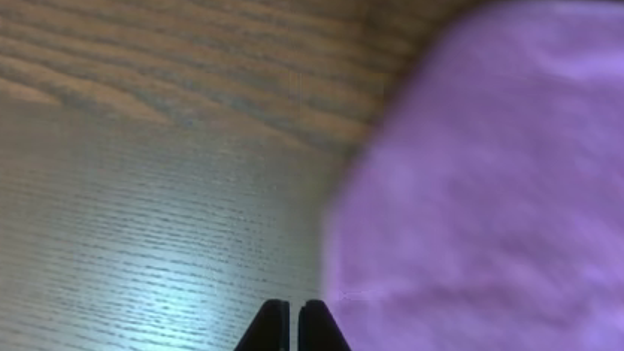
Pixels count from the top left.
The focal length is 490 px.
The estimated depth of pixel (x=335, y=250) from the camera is 265 millimeters.
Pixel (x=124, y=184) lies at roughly 256 millimeters from the camera.
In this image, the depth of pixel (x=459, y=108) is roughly 259 millimeters.
